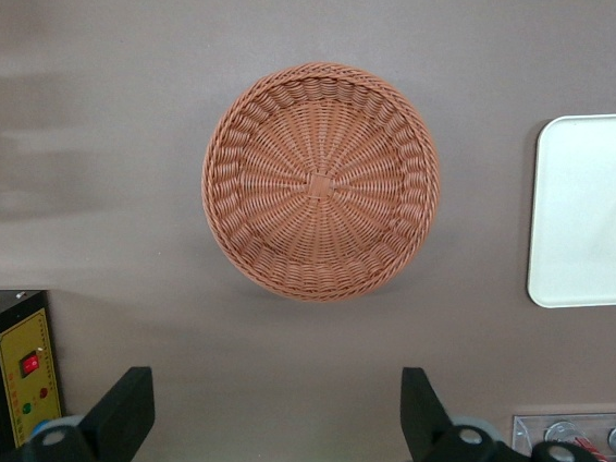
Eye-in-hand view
> does the camera sit more than 100 centimetres from the basket @ (319, 180)
(yes/no)
Not visible? Then just say 'not visible'.
no
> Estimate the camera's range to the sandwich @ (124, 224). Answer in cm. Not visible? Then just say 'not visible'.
not visible
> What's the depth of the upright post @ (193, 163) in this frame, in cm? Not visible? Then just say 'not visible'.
not visible
> What distance is the point at (58, 184) from the camera at, in cm?
57.5 centimetres
